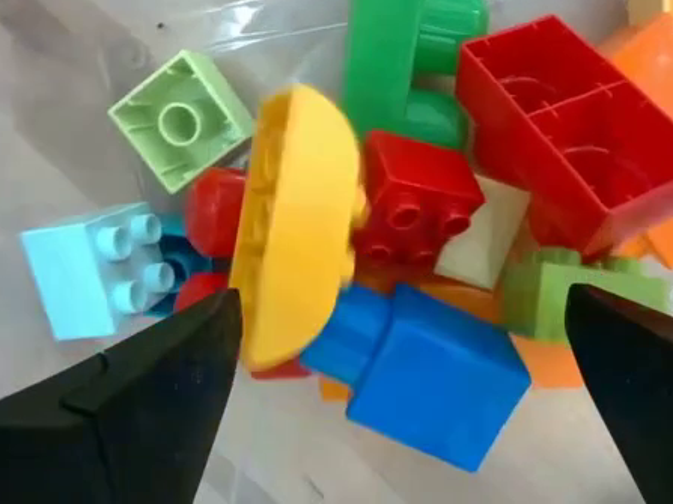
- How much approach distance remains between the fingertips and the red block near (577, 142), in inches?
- The axial distance from the jaws to the red block near (577, 142) is 1.1 in.
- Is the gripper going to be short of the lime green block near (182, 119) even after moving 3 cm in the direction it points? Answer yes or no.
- yes
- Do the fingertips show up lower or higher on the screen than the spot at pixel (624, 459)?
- In the shot, the fingertips appear higher than the spot at pixel (624, 459).
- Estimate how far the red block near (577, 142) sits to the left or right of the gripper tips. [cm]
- Seen from the wrist camera, the red block near (577, 142) is offset from the fingertips by 4.2 cm to the right.
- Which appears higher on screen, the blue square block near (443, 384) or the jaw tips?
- In the 2D image, the jaw tips appear higher than the blue square block near (443, 384).
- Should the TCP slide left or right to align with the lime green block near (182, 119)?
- To center on the lime green block near (182, 119), the arm must translate left.
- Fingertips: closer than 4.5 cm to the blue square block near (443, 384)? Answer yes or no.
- yes
